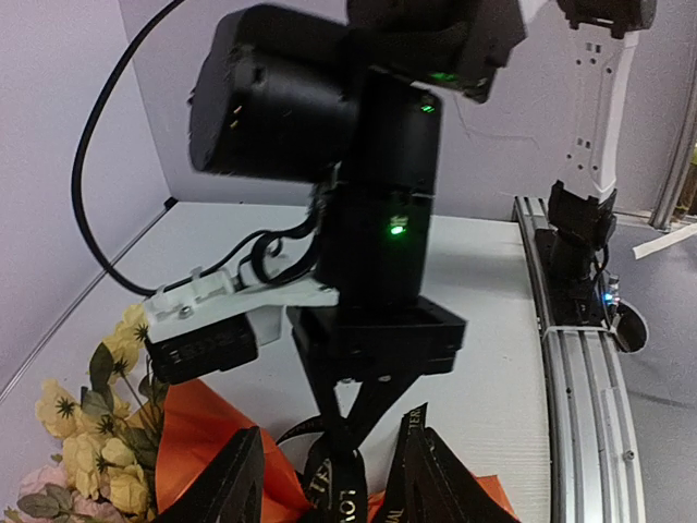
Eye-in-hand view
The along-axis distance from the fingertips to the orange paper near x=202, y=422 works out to 12.8 cm.
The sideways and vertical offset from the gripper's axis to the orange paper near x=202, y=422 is 11.7 cm to the left and 16.0 cm down.
